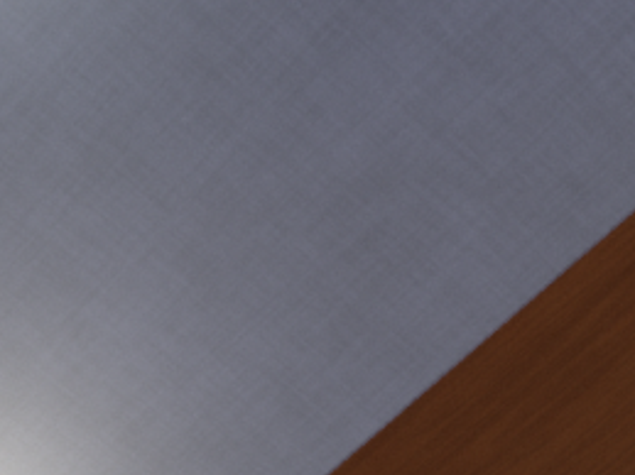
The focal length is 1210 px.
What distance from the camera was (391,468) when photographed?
34.81 inches

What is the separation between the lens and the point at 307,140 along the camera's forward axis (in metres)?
0.26

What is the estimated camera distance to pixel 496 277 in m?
0.28

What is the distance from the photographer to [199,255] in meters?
0.27

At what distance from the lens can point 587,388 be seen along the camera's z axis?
0.80 meters
